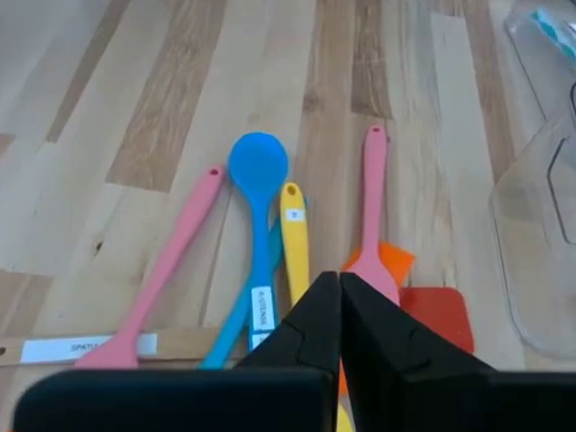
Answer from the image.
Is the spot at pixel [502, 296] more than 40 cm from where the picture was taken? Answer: No.
